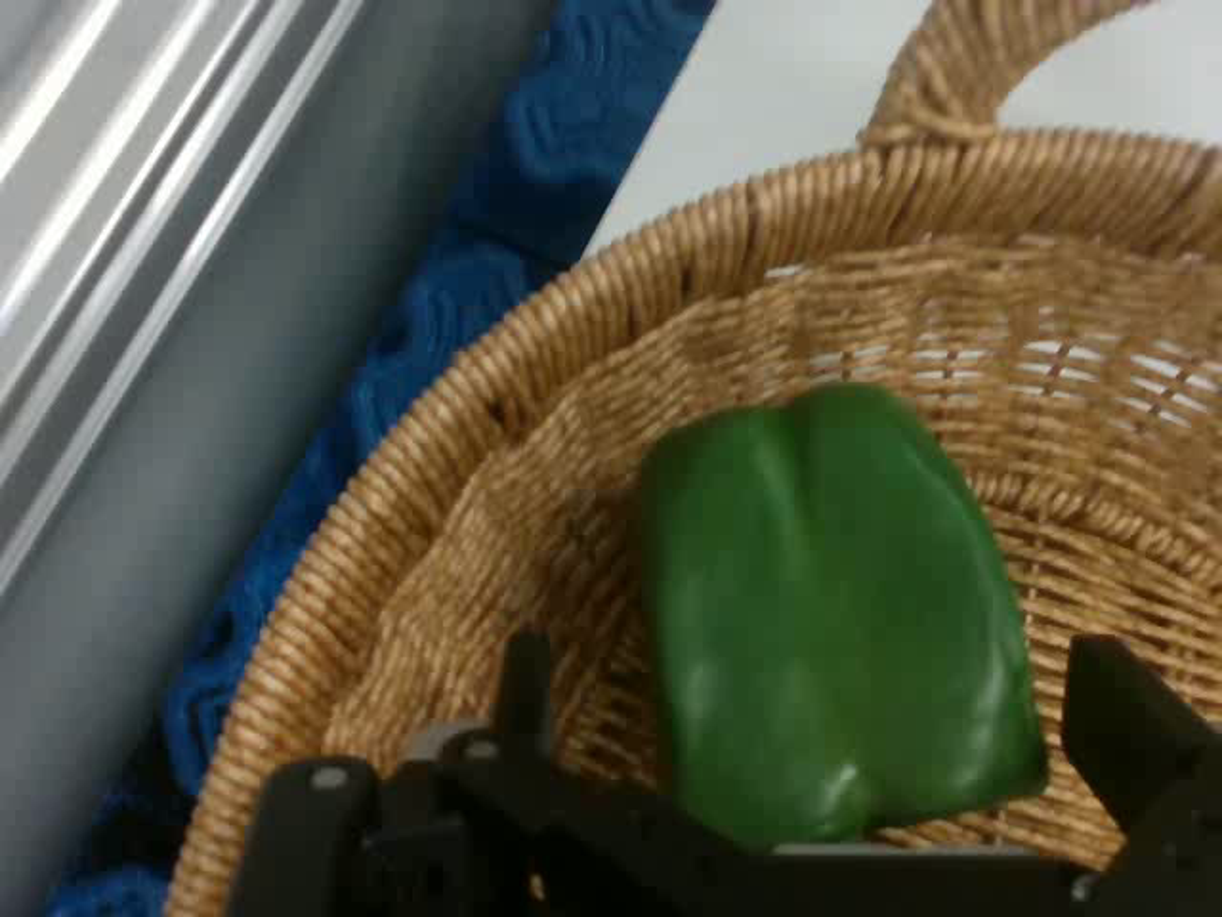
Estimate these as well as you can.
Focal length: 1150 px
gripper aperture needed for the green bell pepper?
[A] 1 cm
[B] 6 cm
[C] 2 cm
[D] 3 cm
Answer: [B]
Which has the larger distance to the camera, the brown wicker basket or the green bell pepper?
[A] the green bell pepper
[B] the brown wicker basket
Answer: [B]
